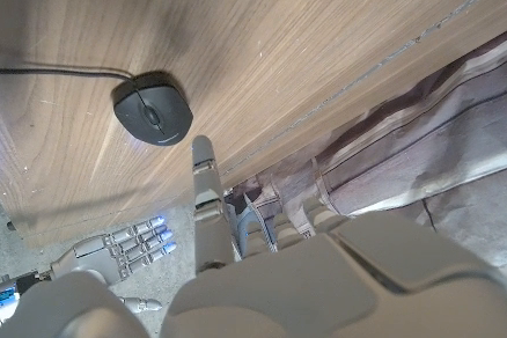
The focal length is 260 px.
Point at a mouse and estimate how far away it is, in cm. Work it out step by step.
Position in the image: (152, 110)
Edges: (123, 125), (182, 96)
Size in the image = √((182 − 123)² + (125 − 96)²) = 66 px
Real size ≈ 5.6 cm
Depth = focal length × real size ÷ size in the image = 260 × 5.6 ÷ 66 = 22.1 cm
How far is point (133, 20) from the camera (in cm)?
15.6
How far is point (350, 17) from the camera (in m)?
0.24
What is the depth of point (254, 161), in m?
0.74
